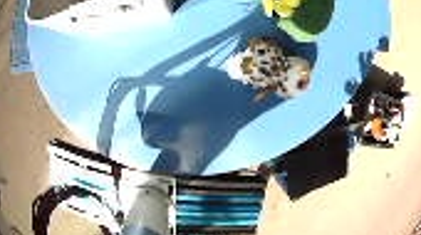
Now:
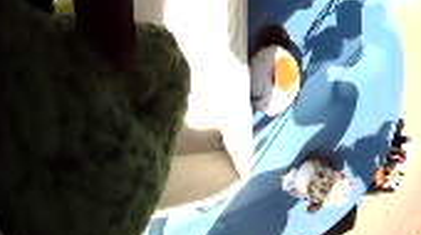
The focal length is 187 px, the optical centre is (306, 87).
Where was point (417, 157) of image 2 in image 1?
[418, 117]
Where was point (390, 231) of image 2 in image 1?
[391, 196]
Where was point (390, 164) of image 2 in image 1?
[387, 116]
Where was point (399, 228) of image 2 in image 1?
[401, 194]
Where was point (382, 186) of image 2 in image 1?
[379, 140]
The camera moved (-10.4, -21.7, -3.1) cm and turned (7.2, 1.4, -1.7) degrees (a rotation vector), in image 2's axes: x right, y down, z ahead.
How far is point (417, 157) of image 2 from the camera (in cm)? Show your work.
In image 1: (418, 117)
Lens distortion: too large to triangulate
Depth ≈ 232.0 cm
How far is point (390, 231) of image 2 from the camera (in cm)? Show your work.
In image 1: (391, 196)
Lens distortion: too large to triangulate
Depth ≈ 201.8 cm
